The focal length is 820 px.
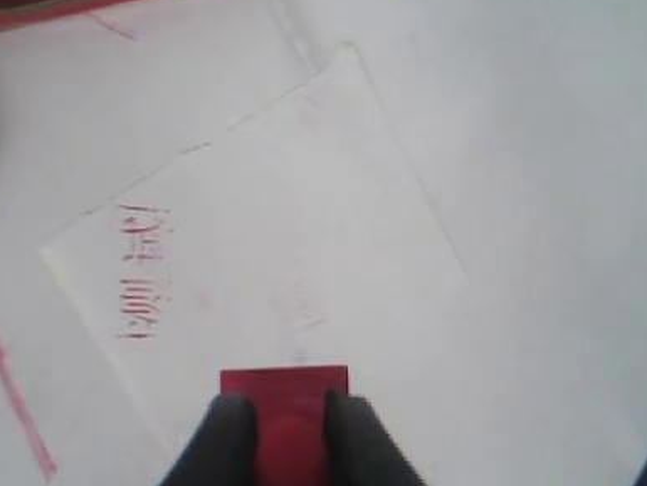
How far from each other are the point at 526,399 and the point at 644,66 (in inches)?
7.73

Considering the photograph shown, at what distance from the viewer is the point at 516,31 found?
1.243 feet

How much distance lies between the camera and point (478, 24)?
363 millimetres

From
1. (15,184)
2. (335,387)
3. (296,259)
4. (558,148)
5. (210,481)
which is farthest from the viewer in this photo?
(558,148)

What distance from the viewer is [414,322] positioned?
12.57 inches

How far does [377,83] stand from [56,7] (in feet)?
0.453

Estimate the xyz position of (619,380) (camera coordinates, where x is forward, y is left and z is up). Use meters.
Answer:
(0.396, -0.137, -0.064)

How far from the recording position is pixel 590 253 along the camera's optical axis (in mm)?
395

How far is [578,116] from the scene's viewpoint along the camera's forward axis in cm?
40.0

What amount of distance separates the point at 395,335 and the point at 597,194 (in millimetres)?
149

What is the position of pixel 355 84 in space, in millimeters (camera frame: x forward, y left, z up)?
(315, -12, 60)

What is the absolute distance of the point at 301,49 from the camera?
0.988ft

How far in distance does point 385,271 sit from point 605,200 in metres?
0.148

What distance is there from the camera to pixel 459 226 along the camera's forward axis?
34.2cm

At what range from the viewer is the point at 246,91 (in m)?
0.284

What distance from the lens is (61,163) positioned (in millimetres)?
240

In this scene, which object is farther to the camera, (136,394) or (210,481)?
(136,394)

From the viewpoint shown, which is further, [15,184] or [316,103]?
[316,103]

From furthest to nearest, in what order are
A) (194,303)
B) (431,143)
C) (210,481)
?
(431,143)
(194,303)
(210,481)

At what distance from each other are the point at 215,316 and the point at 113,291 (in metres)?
0.036

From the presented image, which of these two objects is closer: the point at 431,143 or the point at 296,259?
the point at 296,259

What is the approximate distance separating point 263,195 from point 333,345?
0.059m

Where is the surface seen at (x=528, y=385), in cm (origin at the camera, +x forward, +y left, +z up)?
(35.6, -8.6, -6.0)
